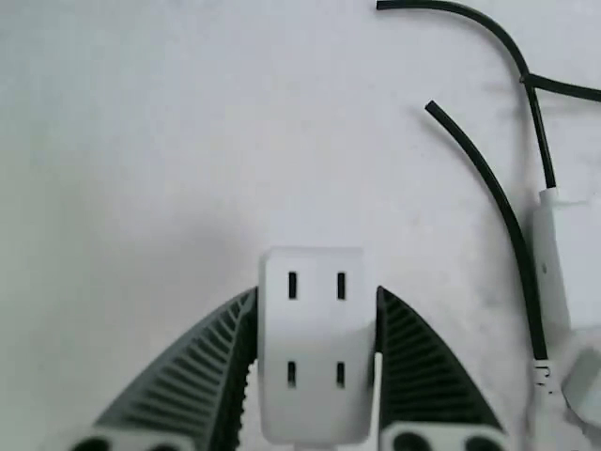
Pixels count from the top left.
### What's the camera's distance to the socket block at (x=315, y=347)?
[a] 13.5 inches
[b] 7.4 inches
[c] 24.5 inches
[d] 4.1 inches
[d] 4.1 inches

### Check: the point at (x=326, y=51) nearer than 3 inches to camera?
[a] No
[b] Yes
[a] No

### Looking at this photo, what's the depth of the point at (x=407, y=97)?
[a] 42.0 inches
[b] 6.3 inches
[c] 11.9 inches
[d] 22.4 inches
[b] 6.3 inches

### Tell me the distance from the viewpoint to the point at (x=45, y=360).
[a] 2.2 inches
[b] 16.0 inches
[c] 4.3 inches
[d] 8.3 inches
[d] 8.3 inches

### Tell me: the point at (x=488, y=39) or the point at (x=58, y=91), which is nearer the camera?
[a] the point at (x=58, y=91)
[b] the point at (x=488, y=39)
[b] the point at (x=488, y=39)

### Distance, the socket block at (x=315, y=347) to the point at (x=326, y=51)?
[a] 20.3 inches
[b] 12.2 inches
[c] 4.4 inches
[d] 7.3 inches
[c] 4.4 inches

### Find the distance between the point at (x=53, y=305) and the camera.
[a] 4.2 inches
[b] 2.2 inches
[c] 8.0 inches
[c] 8.0 inches

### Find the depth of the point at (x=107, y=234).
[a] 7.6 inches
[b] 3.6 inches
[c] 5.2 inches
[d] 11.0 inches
[a] 7.6 inches

